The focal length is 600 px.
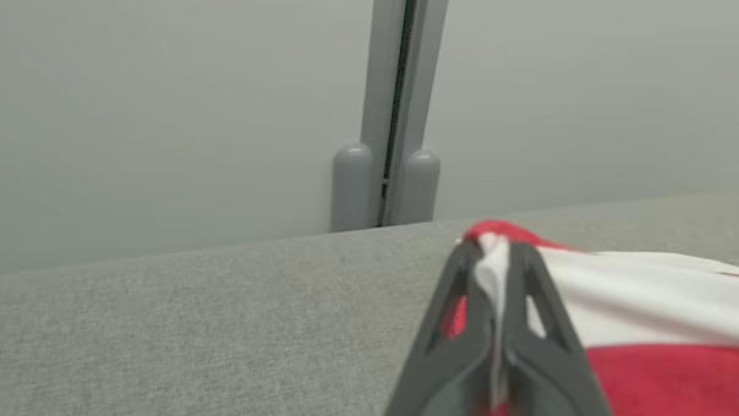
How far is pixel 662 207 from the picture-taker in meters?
0.367

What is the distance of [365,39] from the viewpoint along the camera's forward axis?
559 millimetres

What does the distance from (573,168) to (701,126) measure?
0.620 ft

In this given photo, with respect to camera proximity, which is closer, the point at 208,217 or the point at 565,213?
the point at 565,213

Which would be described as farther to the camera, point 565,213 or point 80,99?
point 80,99

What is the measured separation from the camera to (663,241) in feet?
1.061

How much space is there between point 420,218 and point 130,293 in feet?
1.370

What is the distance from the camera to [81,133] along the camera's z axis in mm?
551

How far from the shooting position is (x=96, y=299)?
0.269 meters

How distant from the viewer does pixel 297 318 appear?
0.259 meters

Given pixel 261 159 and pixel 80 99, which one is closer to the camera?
pixel 80 99

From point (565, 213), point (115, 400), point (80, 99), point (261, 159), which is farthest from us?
point (261, 159)

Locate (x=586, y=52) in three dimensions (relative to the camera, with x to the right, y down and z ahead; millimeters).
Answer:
(224, -164, 598)

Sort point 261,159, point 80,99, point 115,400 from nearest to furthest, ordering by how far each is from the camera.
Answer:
point 115,400
point 80,99
point 261,159

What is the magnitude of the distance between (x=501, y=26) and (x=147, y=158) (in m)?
0.338

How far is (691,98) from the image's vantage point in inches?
26.39

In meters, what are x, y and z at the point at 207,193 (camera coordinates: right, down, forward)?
(-0.148, -0.013, 0.615)

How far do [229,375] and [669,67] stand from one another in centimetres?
60.2

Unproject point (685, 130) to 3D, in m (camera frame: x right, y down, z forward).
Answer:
(0.397, -0.100, 0.700)

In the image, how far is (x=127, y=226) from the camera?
24.20 inches

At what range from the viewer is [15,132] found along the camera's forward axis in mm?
539

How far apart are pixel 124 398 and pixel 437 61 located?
43.0 centimetres

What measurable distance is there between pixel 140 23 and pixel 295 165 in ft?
0.597
